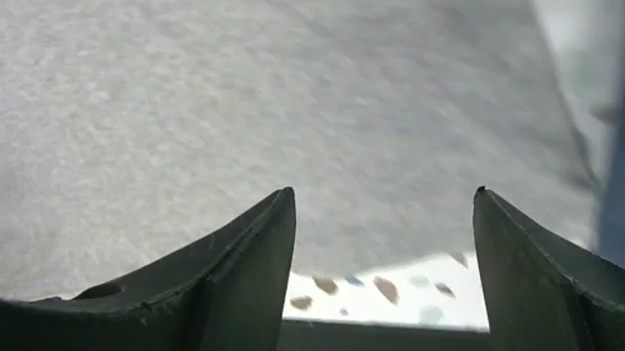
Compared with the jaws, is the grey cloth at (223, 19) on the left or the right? That's left.
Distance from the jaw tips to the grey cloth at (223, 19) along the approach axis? I'd say 107 mm.
